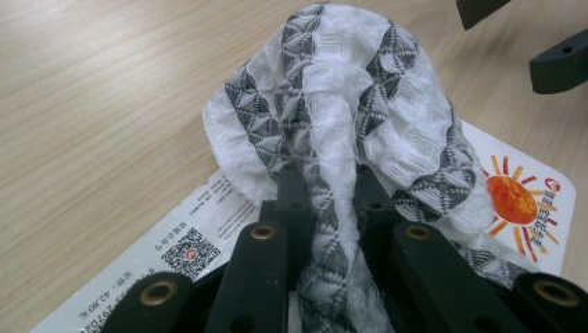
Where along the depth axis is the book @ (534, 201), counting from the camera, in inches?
5.3 inches

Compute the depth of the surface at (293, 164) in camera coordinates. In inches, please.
3.7 inches

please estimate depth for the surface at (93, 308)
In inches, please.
3.5 inches

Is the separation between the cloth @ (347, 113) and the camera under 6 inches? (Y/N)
Y

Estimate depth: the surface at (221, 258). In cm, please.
10.2 centimeters

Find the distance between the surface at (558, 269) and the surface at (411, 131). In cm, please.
10.0 centimeters

